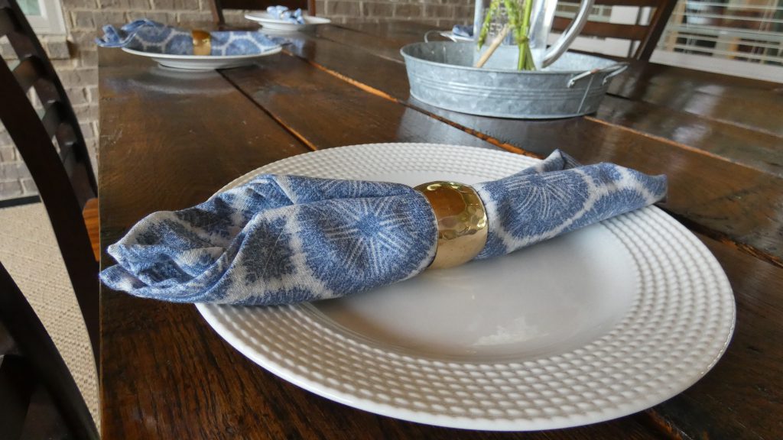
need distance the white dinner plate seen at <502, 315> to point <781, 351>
15.4 cm

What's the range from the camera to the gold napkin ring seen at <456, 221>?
Approximately 37.8 cm.

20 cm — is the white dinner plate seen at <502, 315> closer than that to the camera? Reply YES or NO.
NO

